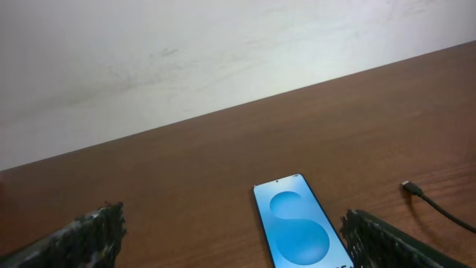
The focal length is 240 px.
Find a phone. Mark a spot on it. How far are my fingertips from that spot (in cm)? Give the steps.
Where the fingertips would meet: pixel (236, 220), depth ≈ 9.5 cm
Phone: pixel (305, 242), depth ≈ 26.3 cm
Forward = object depth − fingertip depth = 26.3 − 9.5 = 16.8 cm
Right of the fingertips ≈ 7.4 cm
Down from the fingertips ≈ 8.4 cm
Distance = √(forward² + right² + down²) = √(16.8² + 7.4² + 8.4²) = 20.2 cm
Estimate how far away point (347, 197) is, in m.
0.304
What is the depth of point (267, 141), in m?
0.457
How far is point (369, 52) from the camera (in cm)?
62.2
